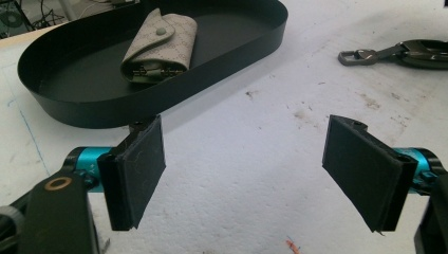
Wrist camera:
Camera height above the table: 14.4 centimeters
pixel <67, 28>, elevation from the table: 3.1 centimeters
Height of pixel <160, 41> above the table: 3.4 centimeters
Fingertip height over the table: 5.6 centimeters
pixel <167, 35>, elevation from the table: 3.6 centimeters
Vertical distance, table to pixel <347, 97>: 0.0 centimeters
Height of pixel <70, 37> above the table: 2.2 centimeters
